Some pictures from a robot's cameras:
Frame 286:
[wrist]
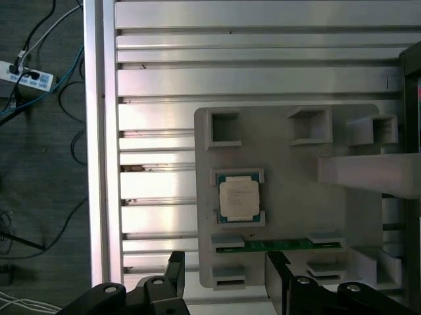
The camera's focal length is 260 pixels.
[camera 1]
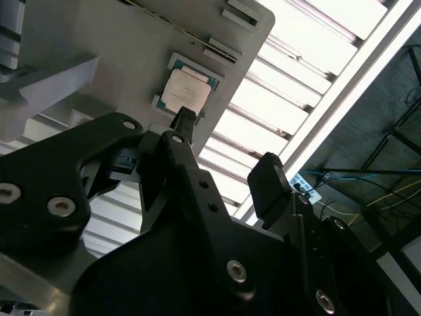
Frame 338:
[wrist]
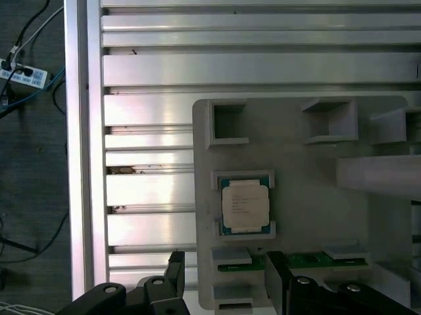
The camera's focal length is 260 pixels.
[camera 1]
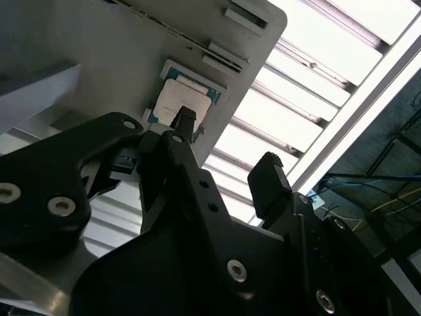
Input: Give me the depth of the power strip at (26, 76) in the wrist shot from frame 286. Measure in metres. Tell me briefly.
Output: It's 1.101 metres away.
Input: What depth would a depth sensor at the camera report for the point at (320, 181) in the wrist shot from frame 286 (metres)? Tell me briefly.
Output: The depth is 0.300 metres.
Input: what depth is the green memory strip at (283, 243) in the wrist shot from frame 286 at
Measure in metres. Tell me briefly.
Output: I'd say 0.295 metres.
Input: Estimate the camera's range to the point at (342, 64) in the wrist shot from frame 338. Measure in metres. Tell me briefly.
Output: The point at (342, 64) in the wrist shot from frame 338 sits about 0.264 metres away.
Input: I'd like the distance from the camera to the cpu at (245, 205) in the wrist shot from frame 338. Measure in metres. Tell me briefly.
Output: Depth: 0.241 metres.
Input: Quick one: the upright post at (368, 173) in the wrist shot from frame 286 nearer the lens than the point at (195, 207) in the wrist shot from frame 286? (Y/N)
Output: Y
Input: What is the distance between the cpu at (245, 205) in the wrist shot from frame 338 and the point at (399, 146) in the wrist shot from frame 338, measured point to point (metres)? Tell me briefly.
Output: They're about 0.169 metres apart.
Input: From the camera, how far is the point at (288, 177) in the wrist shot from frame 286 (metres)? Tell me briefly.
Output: About 0.301 metres.
